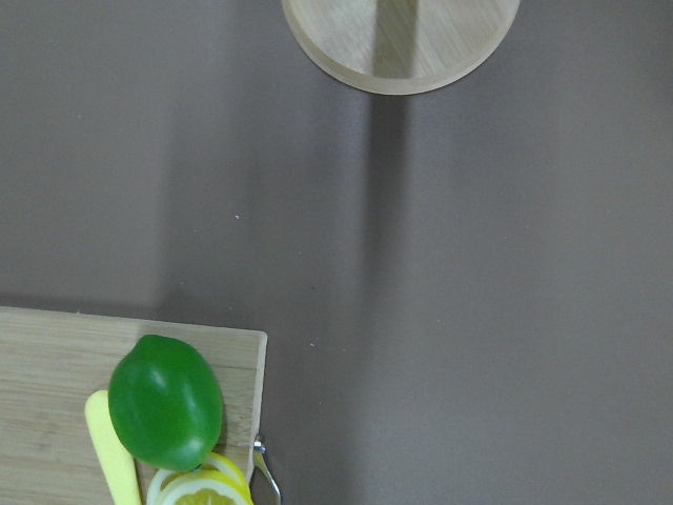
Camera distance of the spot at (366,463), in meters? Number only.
0.293
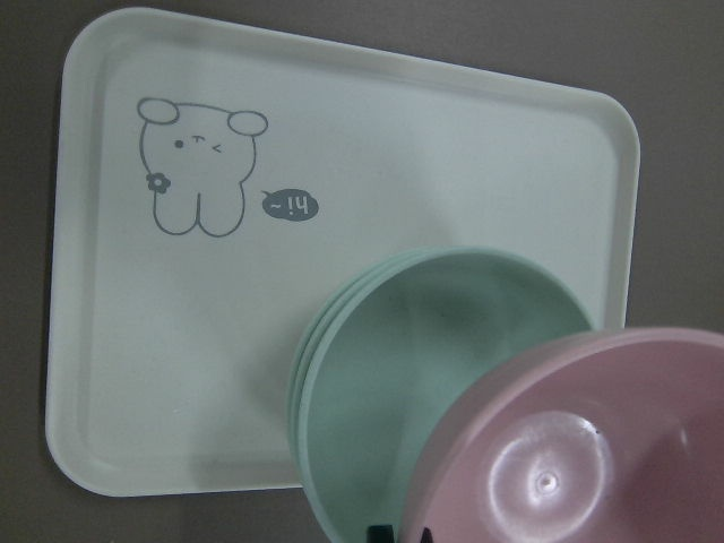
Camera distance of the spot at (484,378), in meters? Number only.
0.166
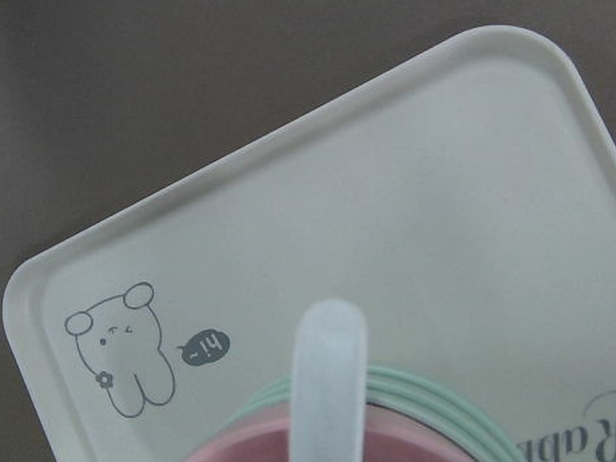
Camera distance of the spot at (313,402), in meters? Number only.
0.140
